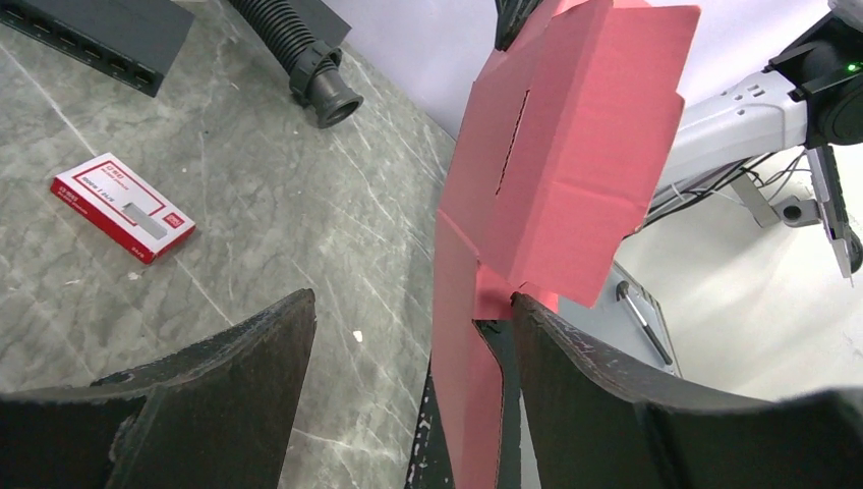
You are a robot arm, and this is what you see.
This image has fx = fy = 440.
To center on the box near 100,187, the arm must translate left.
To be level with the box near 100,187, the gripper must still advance 11.0 cm.
